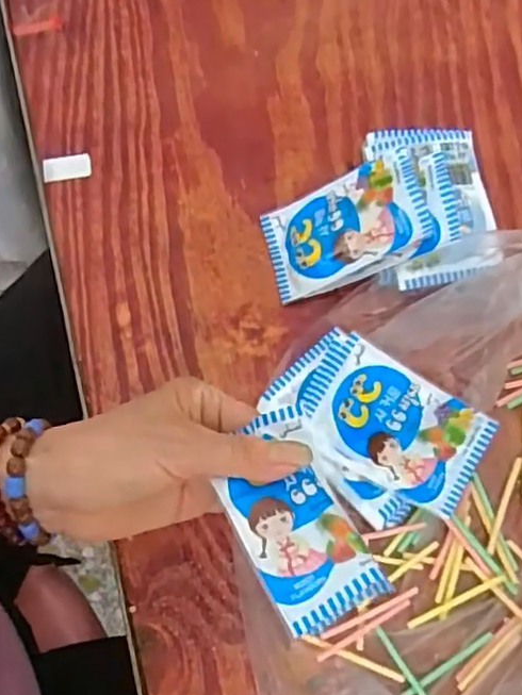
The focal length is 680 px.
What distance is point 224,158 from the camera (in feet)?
1.575

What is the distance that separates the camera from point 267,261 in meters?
0.458

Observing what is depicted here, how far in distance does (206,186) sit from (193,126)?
0.154ft

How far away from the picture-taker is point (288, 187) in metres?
0.481

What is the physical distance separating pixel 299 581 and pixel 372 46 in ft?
1.310

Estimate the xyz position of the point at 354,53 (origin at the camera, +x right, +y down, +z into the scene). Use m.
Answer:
(0.068, -0.211, 0.512)

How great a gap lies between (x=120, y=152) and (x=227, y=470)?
0.896 ft

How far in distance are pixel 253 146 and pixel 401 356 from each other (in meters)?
0.182

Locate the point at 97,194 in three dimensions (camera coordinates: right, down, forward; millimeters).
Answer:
(-111, -103, 473)

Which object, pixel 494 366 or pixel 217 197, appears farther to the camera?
pixel 217 197

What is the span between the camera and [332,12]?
0.521 metres

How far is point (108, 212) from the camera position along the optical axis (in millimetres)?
469

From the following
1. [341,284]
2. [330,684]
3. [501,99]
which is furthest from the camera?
[501,99]

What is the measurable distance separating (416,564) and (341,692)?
0.083 m

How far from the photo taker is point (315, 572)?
282mm

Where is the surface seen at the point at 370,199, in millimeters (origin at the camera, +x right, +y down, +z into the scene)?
(68, -90, 428)

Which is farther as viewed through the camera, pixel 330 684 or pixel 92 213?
pixel 92 213

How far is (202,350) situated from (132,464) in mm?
145

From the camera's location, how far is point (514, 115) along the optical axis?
0.491 meters

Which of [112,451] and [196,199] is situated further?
[196,199]

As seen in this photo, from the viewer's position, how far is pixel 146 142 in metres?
0.488

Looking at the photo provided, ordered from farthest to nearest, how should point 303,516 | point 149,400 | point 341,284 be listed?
point 341,284 > point 149,400 > point 303,516

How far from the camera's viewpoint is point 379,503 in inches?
15.29
